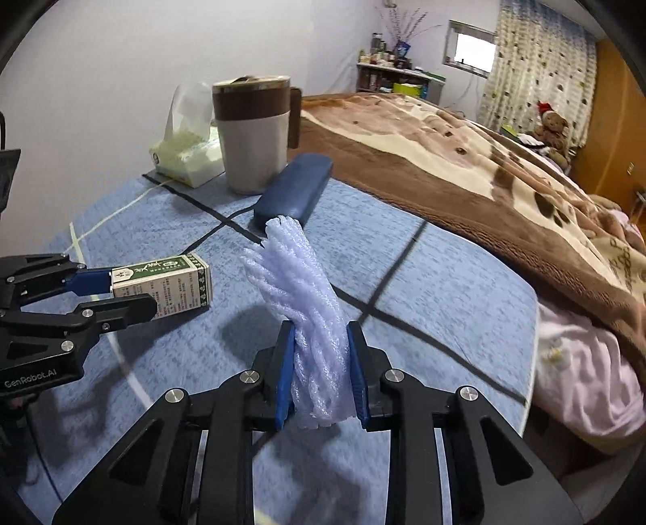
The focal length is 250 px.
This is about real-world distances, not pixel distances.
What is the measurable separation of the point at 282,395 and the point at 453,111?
2.621 meters

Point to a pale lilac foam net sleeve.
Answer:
(298, 282)

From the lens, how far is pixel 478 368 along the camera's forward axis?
151 mm

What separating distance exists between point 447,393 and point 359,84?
251.5cm

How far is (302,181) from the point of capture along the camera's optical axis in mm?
272

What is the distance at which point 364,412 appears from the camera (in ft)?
0.215

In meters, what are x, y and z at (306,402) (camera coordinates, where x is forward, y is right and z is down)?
(0.094, -0.004, 0.057)

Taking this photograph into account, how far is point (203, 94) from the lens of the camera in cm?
23.5

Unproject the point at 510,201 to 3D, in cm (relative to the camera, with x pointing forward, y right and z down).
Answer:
(45.2, 47.0, -16.2)

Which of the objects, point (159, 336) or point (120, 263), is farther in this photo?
point (120, 263)

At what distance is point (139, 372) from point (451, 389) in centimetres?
22.9

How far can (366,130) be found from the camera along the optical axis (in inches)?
24.09

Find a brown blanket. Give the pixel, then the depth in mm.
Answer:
(464,161), 570 mm

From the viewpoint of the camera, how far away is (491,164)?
565 millimetres

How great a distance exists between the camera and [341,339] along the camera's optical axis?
104 mm

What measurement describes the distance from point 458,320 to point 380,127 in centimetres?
66.8

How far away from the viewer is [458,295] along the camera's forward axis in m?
0.198

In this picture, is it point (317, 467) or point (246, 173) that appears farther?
point (246, 173)

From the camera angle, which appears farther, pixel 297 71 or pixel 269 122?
pixel 297 71
